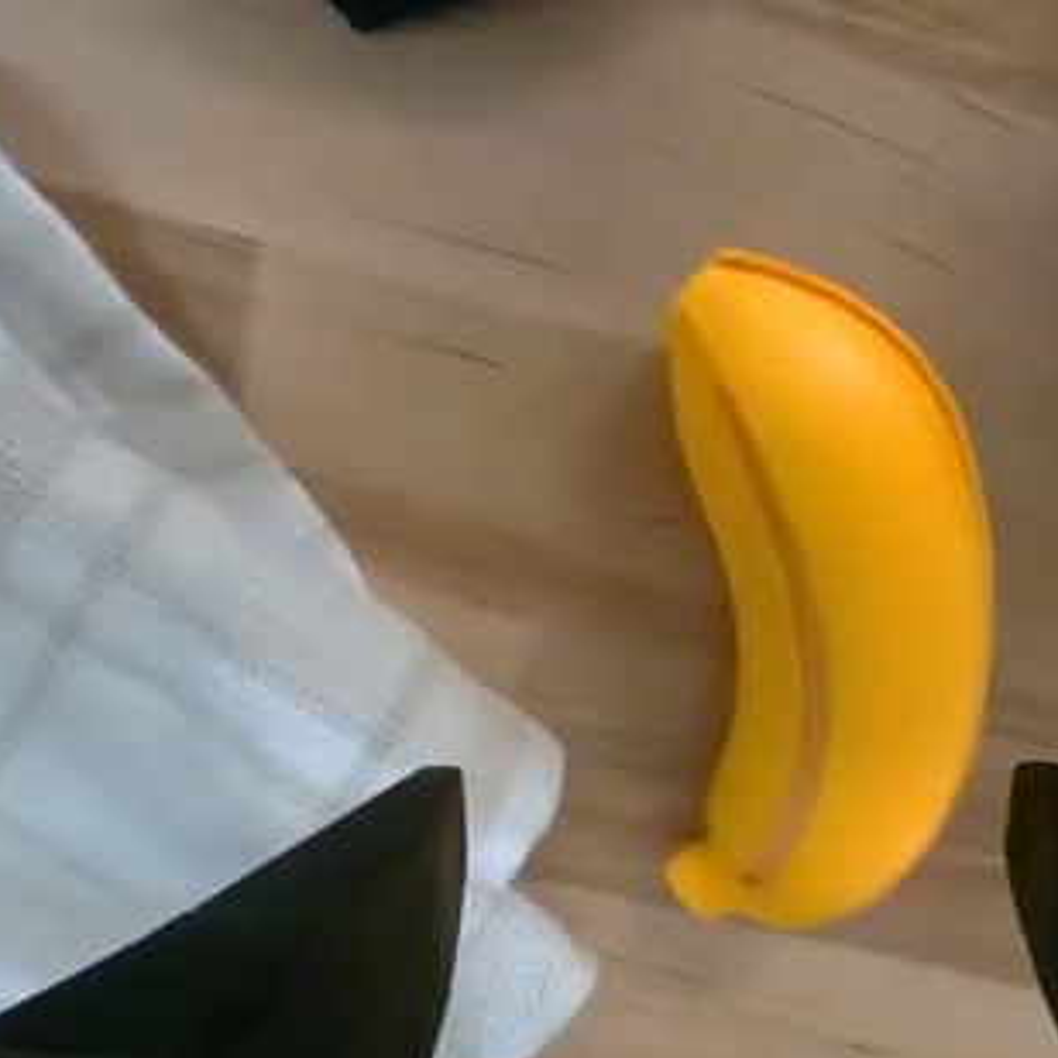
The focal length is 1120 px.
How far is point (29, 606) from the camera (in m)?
0.136
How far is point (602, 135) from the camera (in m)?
0.149
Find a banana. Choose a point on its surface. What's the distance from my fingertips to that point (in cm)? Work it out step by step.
Where the fingertips would meet: pixel (754, 812), depth ≈ 10.9 cm
Banana: pixel (812, 407), depth ≈ 13.4 cm
Forward = object depth - fingertip depth = 13.4 - 10.9 = 2.5 cm
Right of the fingertips ≈ 0.9 cm
Down from the fingertips ≈ -4.4 cm
Total distance = sqrt(forward^2 + right^2 + down^2) = sqrt(2.5^2 + 0.9^2 + (-4.4)^2) = 5.1 cm
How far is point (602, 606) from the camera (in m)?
0.170
